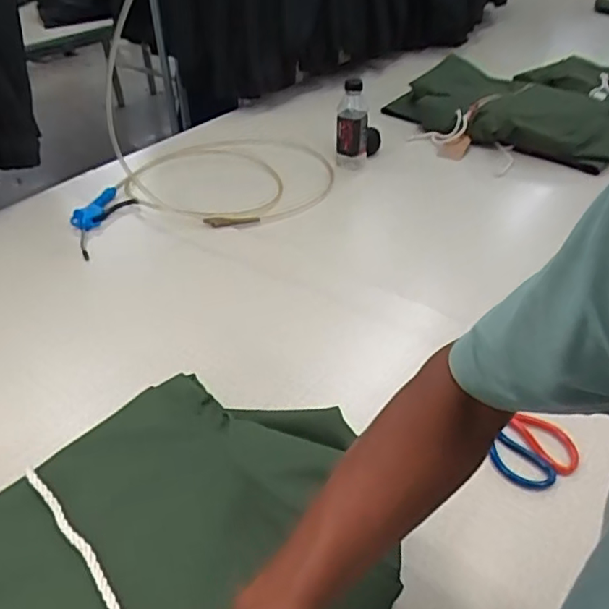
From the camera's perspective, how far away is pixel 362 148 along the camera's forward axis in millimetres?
1335

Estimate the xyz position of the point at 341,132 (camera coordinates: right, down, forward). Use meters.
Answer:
(0.087, -0.399, 1.327)

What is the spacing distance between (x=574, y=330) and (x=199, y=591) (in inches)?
13.55

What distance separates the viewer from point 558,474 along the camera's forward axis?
0.682 metres

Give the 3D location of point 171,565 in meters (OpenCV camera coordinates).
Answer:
(-0.110, 0.215, 0.472)

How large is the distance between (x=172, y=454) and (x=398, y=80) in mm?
1862

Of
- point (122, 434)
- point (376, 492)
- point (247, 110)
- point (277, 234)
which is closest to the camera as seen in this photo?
point (376, 492)

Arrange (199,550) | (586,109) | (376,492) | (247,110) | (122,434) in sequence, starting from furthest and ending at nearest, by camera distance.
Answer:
(247,110) → (586,109) → (122,434) → (199,550) → (376,492)

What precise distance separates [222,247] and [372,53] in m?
1.172

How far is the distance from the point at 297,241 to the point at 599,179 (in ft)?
2.346

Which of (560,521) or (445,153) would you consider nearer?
(560,521)

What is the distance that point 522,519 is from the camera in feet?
2.084

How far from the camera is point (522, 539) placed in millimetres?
619

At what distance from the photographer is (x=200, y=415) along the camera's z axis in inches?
22.90

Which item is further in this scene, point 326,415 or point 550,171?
point 550,171

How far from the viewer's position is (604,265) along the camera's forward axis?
30.2 centimetres

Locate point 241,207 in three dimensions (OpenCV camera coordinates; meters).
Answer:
(-0.137, -0.211, 1.241)

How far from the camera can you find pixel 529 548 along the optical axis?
613mm

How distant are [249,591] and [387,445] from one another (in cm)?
13.2

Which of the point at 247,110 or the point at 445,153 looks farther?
the point at 247,110

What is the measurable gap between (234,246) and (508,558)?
74.2 cm

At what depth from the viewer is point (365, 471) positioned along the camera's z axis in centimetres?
39.0

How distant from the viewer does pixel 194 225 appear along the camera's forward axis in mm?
1138
